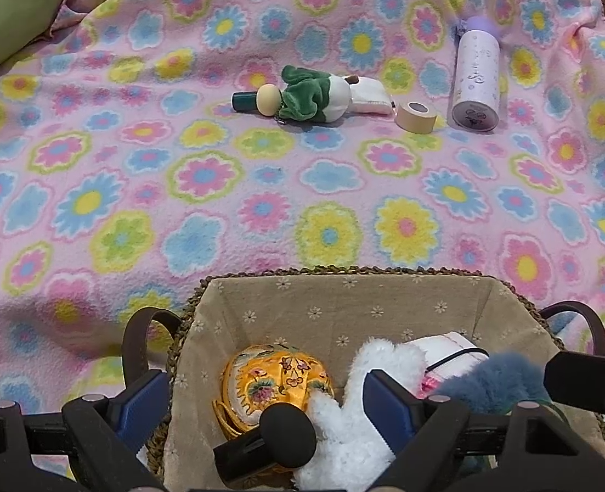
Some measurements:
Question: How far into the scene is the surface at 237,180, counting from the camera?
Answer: 356 millimetres

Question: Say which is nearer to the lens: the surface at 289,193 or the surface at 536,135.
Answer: the surface at 289,193

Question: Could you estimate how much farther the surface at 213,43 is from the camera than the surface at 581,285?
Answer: 196 millimetres

